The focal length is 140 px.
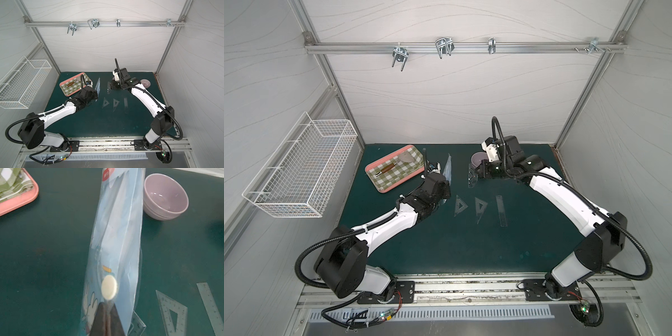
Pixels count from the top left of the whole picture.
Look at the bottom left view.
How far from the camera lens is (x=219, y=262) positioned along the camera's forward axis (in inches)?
14.46

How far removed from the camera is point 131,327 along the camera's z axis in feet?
0.831

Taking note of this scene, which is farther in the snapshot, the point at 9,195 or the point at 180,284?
the point at 180,284

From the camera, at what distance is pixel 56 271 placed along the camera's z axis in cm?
24.6

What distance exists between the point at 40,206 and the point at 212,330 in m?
0.407

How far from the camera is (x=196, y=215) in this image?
1.356 ft

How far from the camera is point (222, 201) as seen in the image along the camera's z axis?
0.482 meters

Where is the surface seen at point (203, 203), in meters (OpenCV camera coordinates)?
(0.289, -0.147, 0.446)

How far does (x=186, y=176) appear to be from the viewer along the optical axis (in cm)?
48.2

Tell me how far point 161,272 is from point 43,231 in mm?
251

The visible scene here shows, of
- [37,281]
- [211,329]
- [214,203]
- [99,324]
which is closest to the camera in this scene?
[99,324]

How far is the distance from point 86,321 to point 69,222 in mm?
218

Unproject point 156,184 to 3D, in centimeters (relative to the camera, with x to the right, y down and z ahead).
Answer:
(11.1, -15.8, 34.1)

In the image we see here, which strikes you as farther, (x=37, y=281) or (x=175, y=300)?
(x=175, y=300)

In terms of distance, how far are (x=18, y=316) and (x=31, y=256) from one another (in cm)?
8.5

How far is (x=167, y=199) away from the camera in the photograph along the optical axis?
0.351m

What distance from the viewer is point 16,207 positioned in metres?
0.254
